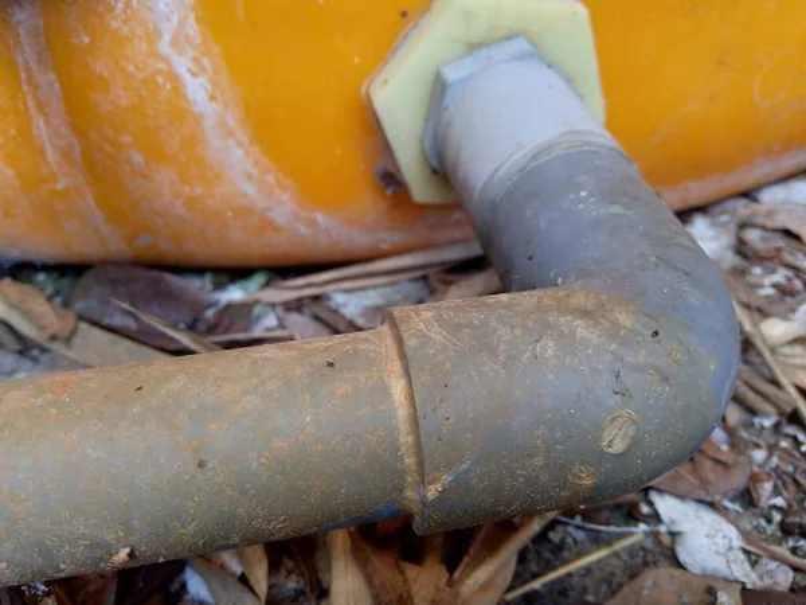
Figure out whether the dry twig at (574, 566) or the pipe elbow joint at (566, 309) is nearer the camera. pipe elbow joint
